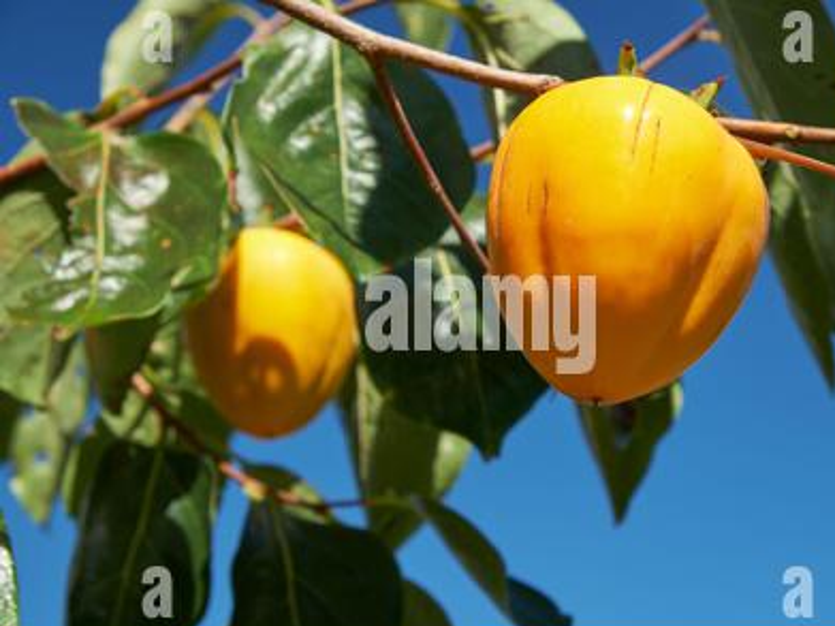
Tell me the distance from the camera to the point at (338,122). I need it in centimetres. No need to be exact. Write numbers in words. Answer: Fifty-nine centimetres.
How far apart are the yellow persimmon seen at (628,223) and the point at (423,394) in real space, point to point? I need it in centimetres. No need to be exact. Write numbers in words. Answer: Twenty-three centimetres.
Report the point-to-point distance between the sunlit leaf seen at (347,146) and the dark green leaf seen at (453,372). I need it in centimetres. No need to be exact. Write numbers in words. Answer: Nine centimetres.
